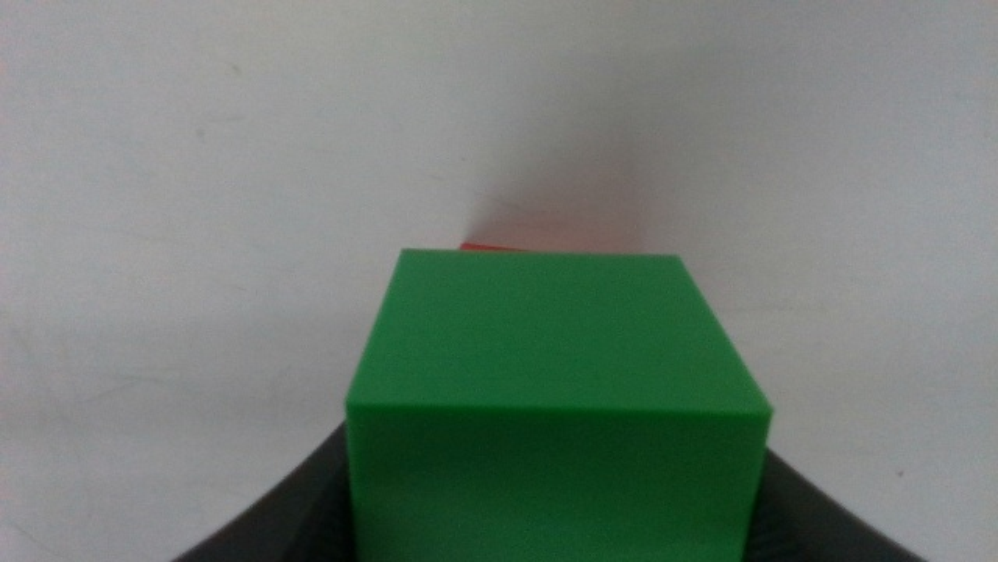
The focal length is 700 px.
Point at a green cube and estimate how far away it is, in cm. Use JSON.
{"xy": [557, 397], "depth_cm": 9.5}
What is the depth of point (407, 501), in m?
0.096
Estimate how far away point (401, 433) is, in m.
0.093
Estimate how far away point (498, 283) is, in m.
0.134
